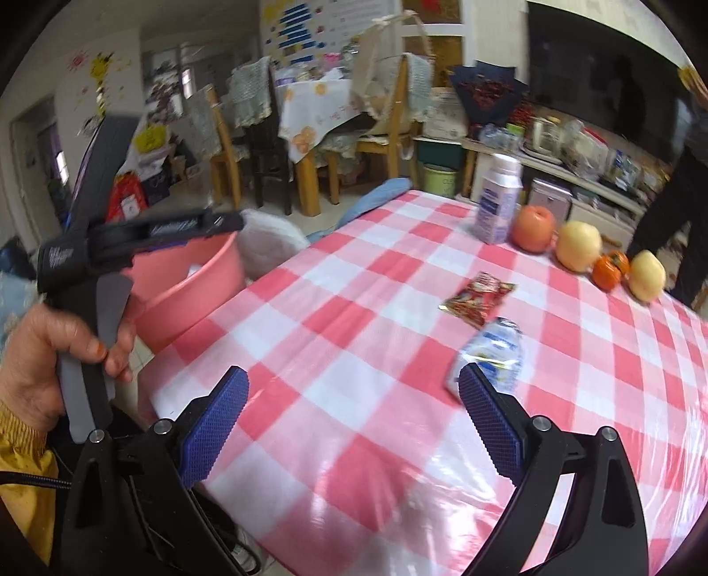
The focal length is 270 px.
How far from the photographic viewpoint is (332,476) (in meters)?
0.156

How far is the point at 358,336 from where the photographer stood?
0.831 feet

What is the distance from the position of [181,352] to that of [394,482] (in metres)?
0.235

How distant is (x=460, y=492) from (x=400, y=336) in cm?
15.0

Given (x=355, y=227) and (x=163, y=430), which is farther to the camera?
(x=355, y=227)

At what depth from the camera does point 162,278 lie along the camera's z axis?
375 mm

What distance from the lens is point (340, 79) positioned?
1.077 meters

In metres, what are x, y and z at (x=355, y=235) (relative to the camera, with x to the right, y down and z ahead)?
(0.000, -0.085, 0.398)

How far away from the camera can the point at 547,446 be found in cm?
5.4

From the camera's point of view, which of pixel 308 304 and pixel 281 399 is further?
pixel 308 304

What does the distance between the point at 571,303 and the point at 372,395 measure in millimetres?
283

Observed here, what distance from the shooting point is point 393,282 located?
0.312m

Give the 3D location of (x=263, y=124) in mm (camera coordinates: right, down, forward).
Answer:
(-492, -898, 1190)

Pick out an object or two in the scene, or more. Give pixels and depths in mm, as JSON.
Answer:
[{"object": "bin", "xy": [186, 283], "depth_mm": 242}, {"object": "desk", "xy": [354, 354], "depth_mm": 238}]

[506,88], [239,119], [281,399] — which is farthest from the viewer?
[239,119]

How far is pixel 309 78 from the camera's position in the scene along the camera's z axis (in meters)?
1.070

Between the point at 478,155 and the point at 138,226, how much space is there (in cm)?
147.4

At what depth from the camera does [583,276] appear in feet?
1.025
